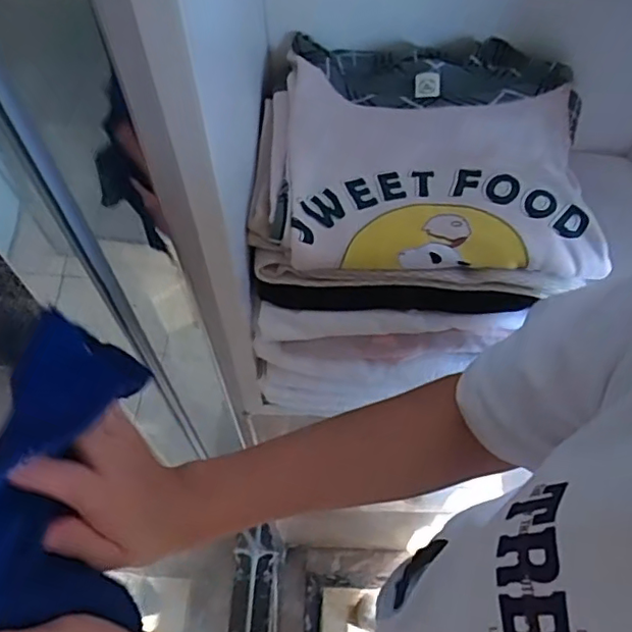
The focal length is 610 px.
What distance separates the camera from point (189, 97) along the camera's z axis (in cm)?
30.1

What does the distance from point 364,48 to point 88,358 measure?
397 mm

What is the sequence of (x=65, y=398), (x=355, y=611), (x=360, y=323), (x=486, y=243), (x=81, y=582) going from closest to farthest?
(x=65, y=398)
(x=81, y=582)
(x=486, y=243)
(x=360, y=323)
(x=355, y=611)

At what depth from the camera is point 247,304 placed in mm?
498

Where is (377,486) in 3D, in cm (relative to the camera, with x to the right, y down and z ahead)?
(4.3, 11.8, 41.9)

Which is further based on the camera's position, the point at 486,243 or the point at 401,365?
the point at 401,365

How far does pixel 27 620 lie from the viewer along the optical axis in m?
0.276

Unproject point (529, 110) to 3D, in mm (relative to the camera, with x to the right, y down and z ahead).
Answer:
(178, -171, 507)

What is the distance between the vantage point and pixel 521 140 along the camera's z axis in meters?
0.499

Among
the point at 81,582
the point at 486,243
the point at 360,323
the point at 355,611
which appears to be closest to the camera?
the point at 81,582

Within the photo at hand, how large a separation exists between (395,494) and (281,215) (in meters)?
0.221

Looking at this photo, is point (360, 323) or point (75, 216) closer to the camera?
point (75, 216)

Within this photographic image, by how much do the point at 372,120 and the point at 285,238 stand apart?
0.142 meters

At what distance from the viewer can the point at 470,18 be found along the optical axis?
1.636ft

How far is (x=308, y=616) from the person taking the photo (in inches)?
51.05

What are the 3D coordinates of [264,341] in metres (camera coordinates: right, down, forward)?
(-0.045, 0.022, 0.526)

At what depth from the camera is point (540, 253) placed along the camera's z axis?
0.447m

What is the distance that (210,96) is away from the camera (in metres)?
0.486

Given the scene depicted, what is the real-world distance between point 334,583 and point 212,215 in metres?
1.159

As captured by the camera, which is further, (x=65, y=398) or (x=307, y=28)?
(x=307, y=28)

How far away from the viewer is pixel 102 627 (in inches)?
12.33

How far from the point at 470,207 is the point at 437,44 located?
0.184 metres

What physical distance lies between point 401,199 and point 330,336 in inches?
5.20
